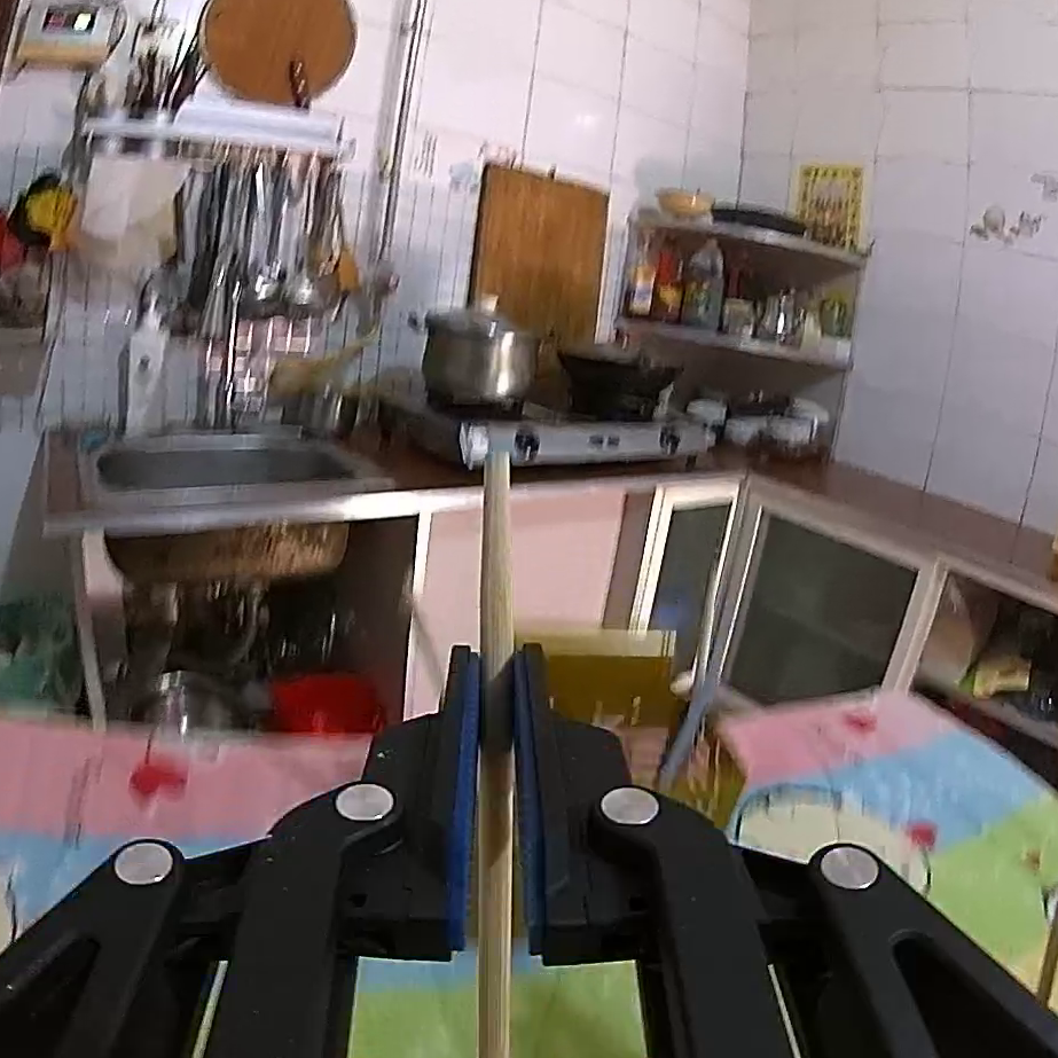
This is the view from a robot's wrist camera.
Would the pot located at (478, 361) go between two walls 30 centimeters apart? Yes or no? Answer: Yes.
which one is more distant the pot located at (478, 361) or the wooden stick located at (496, 537) Answer: The pot.
